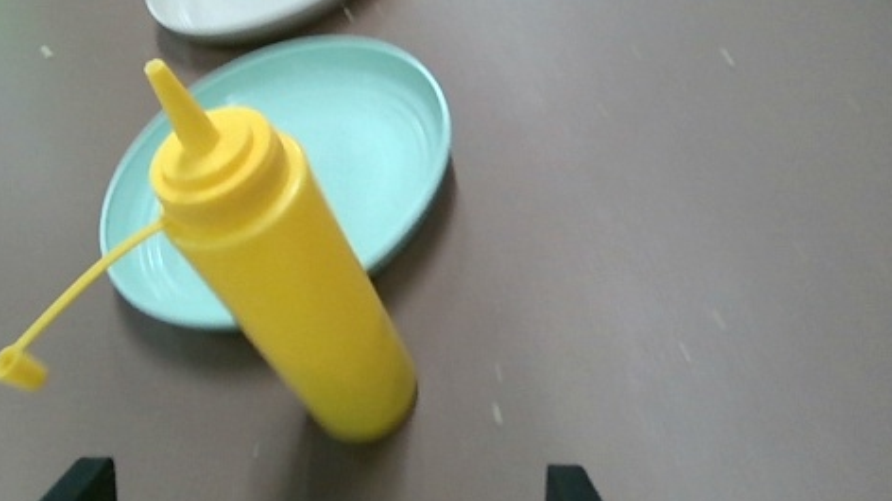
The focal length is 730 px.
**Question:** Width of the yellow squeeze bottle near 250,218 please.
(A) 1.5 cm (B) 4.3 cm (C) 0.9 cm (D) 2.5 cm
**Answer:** B

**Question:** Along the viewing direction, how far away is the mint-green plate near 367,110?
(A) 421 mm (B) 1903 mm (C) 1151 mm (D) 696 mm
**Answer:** A

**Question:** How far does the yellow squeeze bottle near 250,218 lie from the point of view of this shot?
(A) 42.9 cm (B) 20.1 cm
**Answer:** B

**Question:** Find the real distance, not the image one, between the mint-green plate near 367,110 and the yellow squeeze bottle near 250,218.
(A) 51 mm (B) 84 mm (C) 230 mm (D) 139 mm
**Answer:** C

